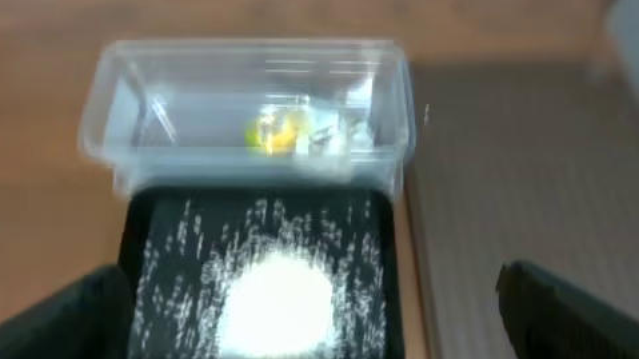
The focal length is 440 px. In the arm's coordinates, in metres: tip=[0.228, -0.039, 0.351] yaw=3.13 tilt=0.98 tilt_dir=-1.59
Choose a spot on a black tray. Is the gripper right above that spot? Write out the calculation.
Black tray: pixel (158, 199)
Where the gripper would land: (304, 356)
Gap right in the image ≈ -0.165 m
Gap up in the image ≈ 0.153 m
Image right, in the arm's axes = (cos(yaw), sin(yaw)) = (cos(3.13), sin(3.13)) = (-1.000, 0.012)
Image up, in the arm's axes = (-sin(yaw), cos(yaw)) = (-0.012, -1.000)
Move = gap right × image right + gap up × image up = -0.165 × (-1.000, 0.012) + 0.153 × (-0.012, -1.000) = (0.163, -0.155) m
New position = tip + move = (0.228, -0.039) + (0.163, -0.155) = (0.391, -0.194) m
Distance to move = √(0.163² + (-0.155)²) = 0.225 m
Lined up (within 0.02 m)? 0.225 ≥ 0.02, so no
